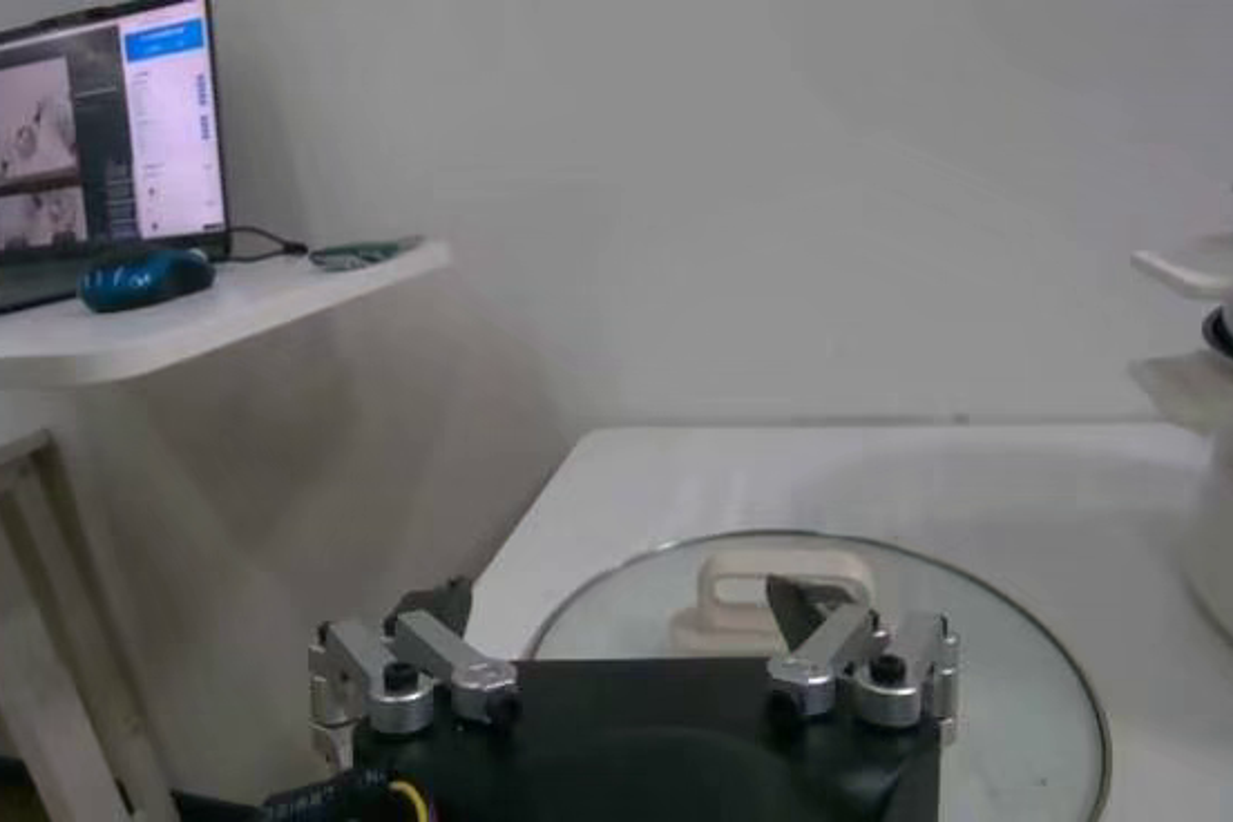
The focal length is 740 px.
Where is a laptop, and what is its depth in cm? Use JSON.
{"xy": [88, 85], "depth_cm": 75.7}
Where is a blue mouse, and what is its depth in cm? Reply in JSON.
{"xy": [132, 280], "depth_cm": 45.3}
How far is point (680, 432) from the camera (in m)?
0.729
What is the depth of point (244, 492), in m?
0.959
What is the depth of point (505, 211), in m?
0.731
